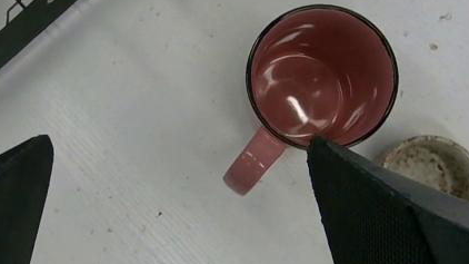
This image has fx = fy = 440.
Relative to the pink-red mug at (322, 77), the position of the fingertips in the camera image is lower.
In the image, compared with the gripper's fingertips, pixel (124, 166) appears lower.
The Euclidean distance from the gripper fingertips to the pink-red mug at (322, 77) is 10 in.
